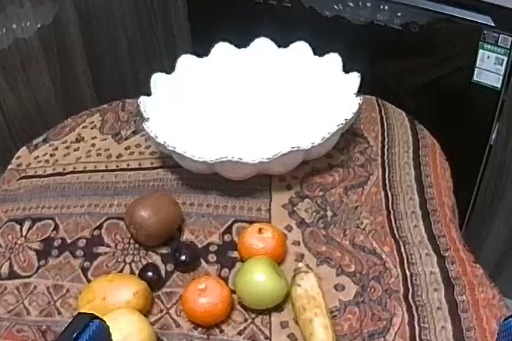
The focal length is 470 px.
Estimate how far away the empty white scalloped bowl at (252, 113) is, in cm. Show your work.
Actual size ≈ 27.5 cm
Edge pixels: (143, 120), (359, 96)
Size in the image = √((359 - 143)² + (120 - 96)²) = 217 px
Depth = focal length · actual size / size in the image = 470 · 27.5 / 217 = 59.6 cm
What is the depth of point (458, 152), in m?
0.731
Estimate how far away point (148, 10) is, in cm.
81.2
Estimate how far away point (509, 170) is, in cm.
69.4
